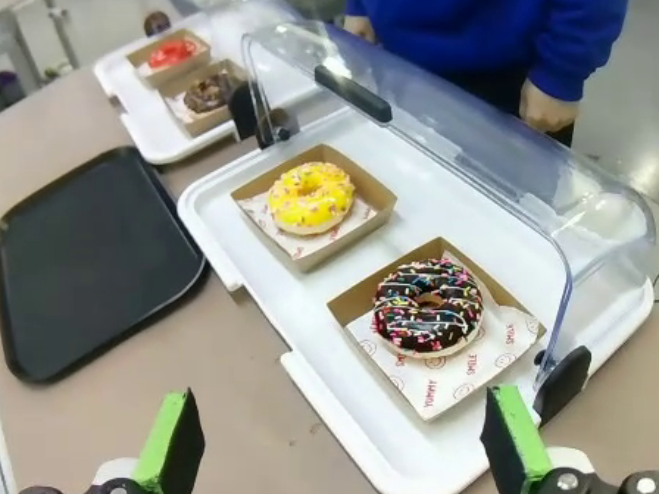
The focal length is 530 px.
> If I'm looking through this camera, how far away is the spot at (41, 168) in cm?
77.4 centimeters.
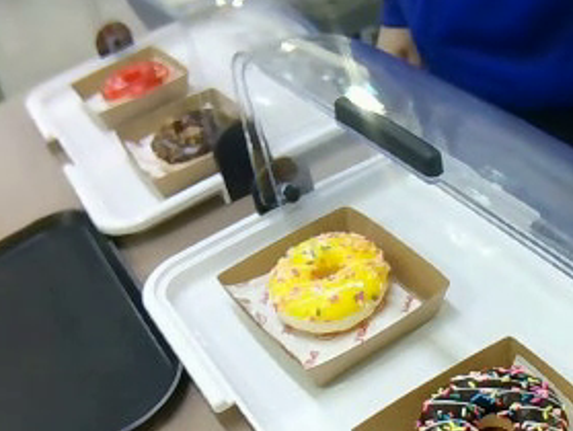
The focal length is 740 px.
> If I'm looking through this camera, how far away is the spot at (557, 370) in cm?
44.3 centimeters.
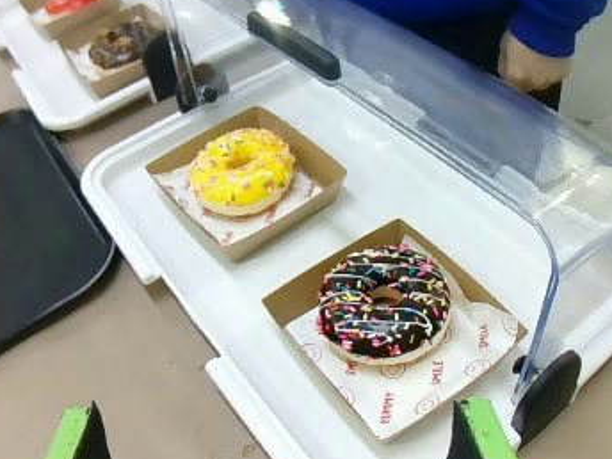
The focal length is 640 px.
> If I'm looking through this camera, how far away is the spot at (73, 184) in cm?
62.0 centimeters.
